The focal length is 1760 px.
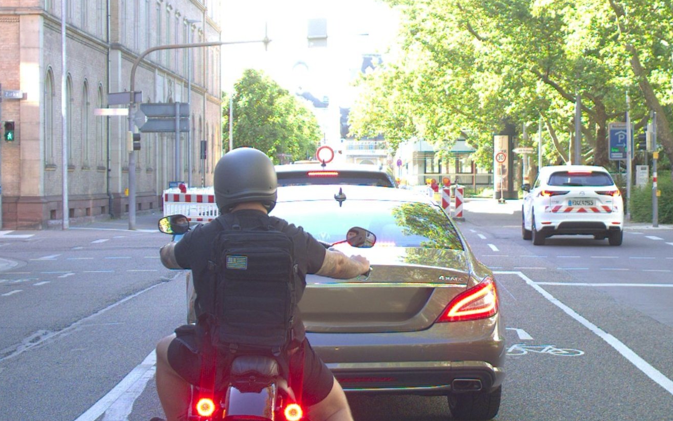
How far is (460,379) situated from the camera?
31.7ft

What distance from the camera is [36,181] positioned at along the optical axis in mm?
48635

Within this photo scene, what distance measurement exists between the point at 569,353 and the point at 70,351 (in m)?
4.36

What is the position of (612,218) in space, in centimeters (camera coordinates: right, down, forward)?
(568, 16, 3610)

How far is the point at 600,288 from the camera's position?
23.9 m

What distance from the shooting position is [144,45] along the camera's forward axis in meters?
64.0

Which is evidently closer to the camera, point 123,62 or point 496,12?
point 123,62

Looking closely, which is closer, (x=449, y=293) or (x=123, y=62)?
(x=449, y=293)

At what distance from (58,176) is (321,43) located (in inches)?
344

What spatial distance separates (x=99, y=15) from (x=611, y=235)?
2550cm

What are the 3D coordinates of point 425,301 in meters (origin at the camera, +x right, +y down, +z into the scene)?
(0.49, 0.49, 9.59)

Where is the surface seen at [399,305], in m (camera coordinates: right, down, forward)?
(0.35, 0.52, 9.76)

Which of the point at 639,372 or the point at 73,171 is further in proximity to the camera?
the point at 73,171

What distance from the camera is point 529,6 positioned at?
6851 centimetres

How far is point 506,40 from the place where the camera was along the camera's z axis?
71.8 meters

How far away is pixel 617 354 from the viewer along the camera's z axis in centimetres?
1496

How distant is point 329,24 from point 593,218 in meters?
17.8

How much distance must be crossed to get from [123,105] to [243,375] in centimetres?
5461

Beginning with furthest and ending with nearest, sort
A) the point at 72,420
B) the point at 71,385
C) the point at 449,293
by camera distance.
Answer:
the point at 71,385, the point at 72,420, the point at 449,293

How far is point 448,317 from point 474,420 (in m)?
0.83

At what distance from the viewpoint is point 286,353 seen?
22.2ft

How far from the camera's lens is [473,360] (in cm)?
979

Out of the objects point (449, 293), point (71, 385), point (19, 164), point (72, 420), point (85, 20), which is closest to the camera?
point (449, 293)
